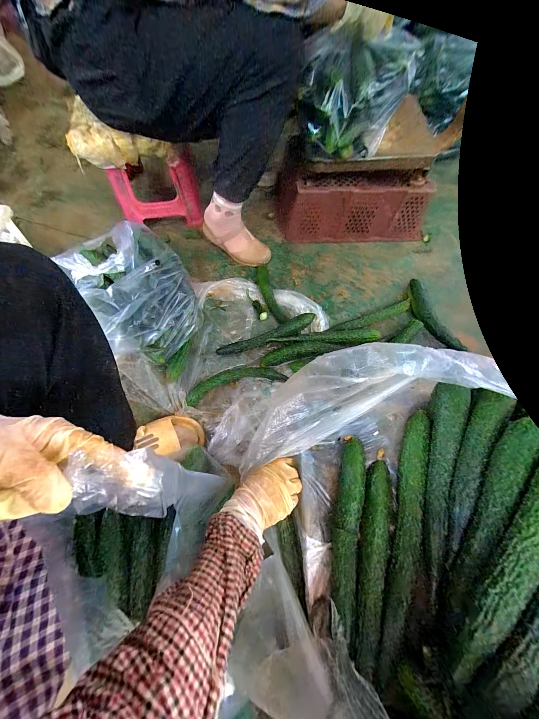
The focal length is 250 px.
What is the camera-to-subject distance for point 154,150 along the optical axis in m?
0.670

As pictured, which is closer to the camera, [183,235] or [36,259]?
[36,259]

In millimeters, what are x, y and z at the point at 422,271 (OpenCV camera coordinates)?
(477, -273, 781)

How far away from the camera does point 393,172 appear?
2.275ft

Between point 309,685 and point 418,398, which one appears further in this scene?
point 418,398

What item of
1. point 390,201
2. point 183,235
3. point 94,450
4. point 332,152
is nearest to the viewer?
point 94,450

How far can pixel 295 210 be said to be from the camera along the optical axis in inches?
31.40

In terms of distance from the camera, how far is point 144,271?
1.829ft

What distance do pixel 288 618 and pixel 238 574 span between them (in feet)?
0.443

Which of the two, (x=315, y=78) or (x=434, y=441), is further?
(x=315, y=78)

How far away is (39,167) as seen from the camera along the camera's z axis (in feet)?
3.430

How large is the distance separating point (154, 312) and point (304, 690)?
59.3 centimetres

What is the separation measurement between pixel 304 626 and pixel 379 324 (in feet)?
2.096

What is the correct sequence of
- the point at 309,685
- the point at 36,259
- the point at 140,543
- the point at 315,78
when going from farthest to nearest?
1. the point at 315,78
2. the point at 140,543
3. the point at 309,685
4. the point at 36,259

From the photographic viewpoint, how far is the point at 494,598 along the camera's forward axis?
0.267 m

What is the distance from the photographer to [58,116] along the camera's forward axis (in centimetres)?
139.7

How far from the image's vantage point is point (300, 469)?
16.68 inches

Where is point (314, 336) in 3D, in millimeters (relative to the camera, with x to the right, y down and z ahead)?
(118, -61, 661)

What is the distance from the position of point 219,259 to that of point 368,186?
0.487m

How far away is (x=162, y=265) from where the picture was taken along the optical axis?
590 mm

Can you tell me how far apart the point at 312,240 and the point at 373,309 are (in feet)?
1.075

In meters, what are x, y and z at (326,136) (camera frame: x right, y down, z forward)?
(0.137, -0.539, 0.607)

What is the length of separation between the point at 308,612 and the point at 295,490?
150 millimetres
